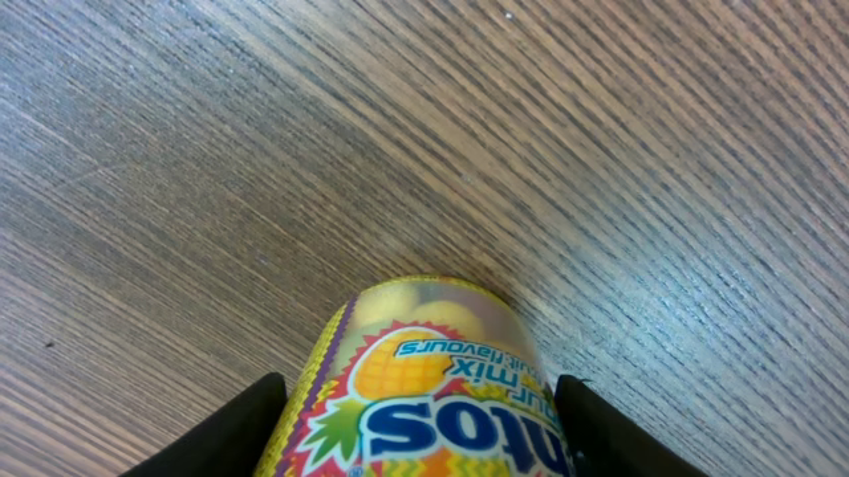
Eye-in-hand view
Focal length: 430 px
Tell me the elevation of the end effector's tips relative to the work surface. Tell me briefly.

The tips are 2.3 cm up.

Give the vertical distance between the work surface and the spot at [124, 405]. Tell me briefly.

It's 0.0 cm up.

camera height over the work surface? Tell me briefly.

It's 9.8 cm up.

